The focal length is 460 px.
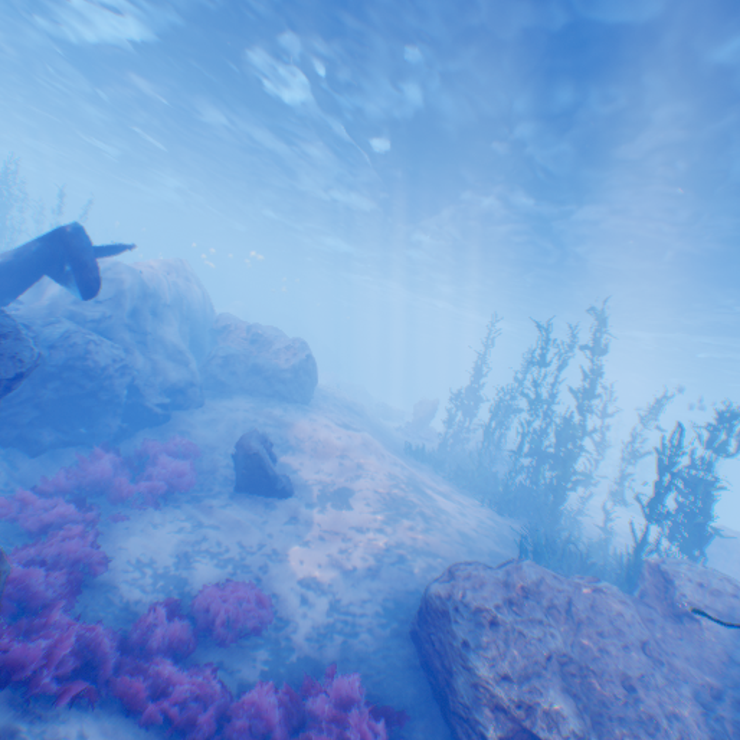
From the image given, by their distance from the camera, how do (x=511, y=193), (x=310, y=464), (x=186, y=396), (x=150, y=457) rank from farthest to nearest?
(x=511, y=193) → (x=186, y=396) → (x=310, y=464) → (x=150, y=457)

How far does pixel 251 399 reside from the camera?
18443 mm

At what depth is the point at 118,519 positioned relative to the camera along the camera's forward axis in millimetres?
10736

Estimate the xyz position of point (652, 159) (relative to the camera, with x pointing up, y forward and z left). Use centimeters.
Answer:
(688, 1518, -910)

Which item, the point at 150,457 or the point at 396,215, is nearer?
the point at 150,457

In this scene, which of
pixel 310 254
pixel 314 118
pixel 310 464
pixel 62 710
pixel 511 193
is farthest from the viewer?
pixel 310 254

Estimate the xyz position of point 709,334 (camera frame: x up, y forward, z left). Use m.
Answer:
(2.46, 31.80, -22.03)

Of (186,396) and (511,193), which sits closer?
(186,396)

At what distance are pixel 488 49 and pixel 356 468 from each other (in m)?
12.8

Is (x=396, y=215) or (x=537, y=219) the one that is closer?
(x=537, y=219)

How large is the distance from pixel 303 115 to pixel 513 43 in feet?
33.0

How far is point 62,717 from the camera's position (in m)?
5.77

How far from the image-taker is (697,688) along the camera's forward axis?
26.6 feet

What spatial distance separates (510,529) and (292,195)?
24.4 m

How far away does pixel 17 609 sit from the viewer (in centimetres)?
683

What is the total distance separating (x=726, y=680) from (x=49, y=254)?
51.4 feet

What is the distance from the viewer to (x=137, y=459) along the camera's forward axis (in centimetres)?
1350

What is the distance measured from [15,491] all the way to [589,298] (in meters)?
32.7

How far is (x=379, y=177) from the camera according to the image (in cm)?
2306

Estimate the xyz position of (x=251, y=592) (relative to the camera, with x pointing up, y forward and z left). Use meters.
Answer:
(-4.39, 9.34, 2.40)

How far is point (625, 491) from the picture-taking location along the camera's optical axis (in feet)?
128

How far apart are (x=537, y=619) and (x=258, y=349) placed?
1641 cm

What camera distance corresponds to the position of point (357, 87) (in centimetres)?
1587
